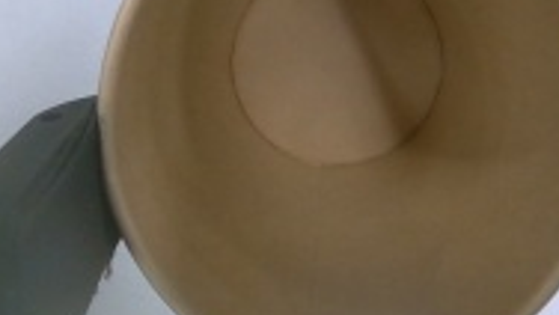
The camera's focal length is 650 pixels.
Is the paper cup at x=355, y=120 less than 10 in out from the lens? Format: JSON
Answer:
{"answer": true}
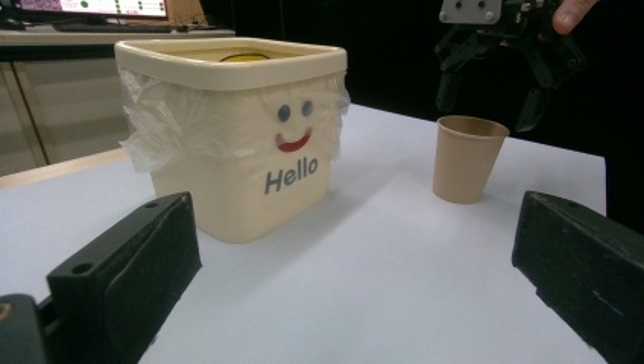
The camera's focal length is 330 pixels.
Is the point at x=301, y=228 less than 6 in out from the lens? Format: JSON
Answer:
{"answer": false}
